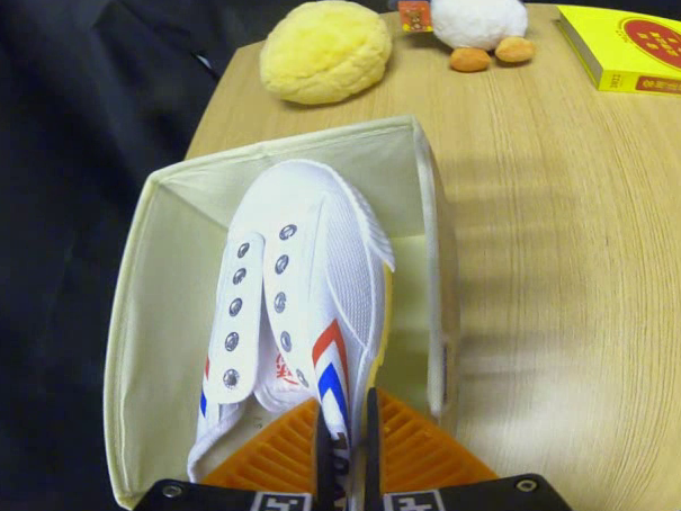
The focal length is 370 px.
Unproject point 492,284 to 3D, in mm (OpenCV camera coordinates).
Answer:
(129, 29, 296)

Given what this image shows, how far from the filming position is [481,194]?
0.33 m

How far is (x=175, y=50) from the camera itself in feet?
2.42

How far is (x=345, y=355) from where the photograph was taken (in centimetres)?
12.9

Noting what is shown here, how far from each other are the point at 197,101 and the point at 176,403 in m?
0.93

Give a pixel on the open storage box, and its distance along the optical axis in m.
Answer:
[154,276], 0.252 m

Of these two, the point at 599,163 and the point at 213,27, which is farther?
the point at 213,27

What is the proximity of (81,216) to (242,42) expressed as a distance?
0.67 metres

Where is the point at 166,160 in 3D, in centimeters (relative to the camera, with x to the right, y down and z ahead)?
(-47.6, -29.3, 89.7)

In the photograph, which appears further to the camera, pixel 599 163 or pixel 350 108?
pixel 350 108

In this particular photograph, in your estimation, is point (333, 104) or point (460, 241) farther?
point (333, 104)

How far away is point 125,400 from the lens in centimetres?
21.1

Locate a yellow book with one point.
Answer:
(650,56)

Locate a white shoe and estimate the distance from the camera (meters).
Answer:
(301, 298), 0.138 meters

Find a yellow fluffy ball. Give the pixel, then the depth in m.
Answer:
(325,51), 0.348 m

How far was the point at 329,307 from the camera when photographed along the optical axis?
133 mm

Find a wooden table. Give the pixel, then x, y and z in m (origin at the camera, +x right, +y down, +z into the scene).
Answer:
(627, 276), at (0.248, 0.023, 0.249)

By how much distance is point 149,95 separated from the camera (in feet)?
2.51

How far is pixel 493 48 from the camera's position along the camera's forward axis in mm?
351

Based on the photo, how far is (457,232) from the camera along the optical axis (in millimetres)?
325

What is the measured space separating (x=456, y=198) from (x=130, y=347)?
1.035 feet

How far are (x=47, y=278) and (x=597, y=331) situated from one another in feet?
3.04
